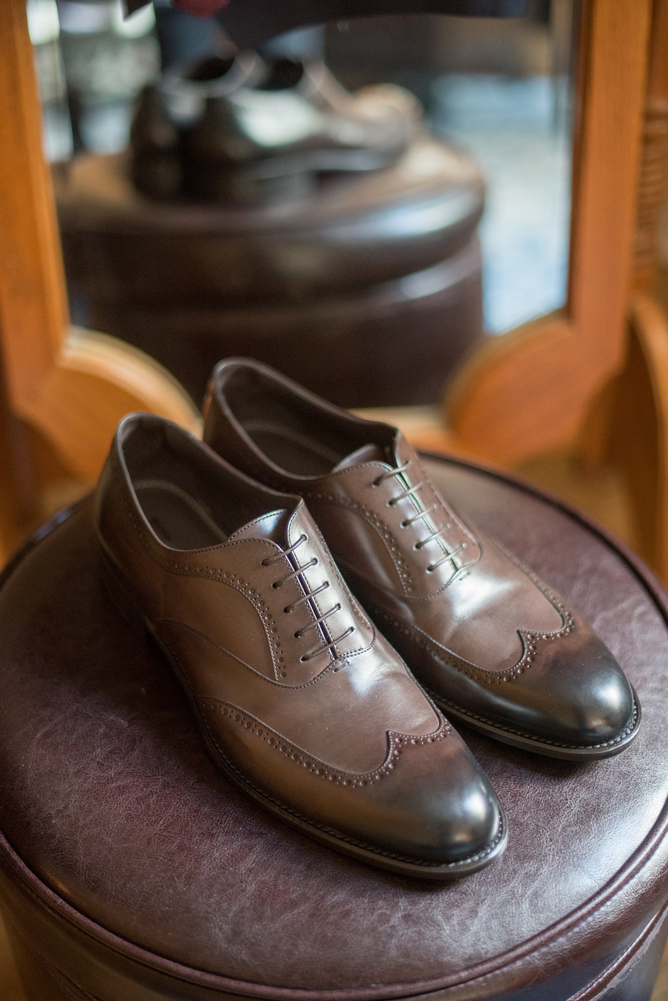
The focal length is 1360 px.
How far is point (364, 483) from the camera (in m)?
0.70
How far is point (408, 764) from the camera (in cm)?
61.3
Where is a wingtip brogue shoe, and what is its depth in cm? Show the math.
Location: (284, 659)
Edge pixels: (112, 446), (460, 875)
Apparent size = sqrt((460 - 112)^2 + (875 - 446)^2) = 552 px
Actual size ≈ 26.5 cm
Depth = focal length * actual size / apparent size = 1360 * 26.5 / 552 = 65.3 cm
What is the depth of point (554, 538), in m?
0.80
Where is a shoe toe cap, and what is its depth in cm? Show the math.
Location: (443, 807)
Edge pixels: (418, 749), (465, 861)
Apparent size = sqrt((465 - 418)^2 + (861 - 749)^2) = 121 px
Actual size ≈ 5.4 cm
Depth = focal length * actual size / apparent size = 1360 * 5.4 / 121 = 60.7 cm
